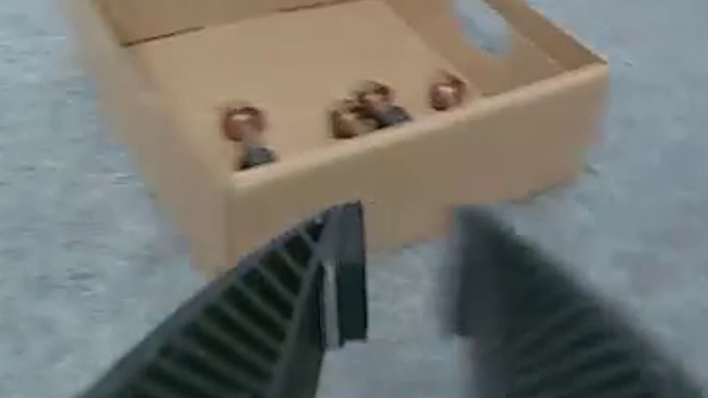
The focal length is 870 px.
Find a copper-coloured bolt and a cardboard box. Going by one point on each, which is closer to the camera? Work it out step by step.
Copper-coloured bolt: at (243, 123), depth: about 39.9 cm
Cardboard box: at (274, 10), depth: about 50.0 cm
Compare the depths: 39.9 < 50.0
Answer: copper-coloured bolt
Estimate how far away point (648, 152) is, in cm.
46.3
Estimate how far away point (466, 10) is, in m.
0.487
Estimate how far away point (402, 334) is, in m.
0.340
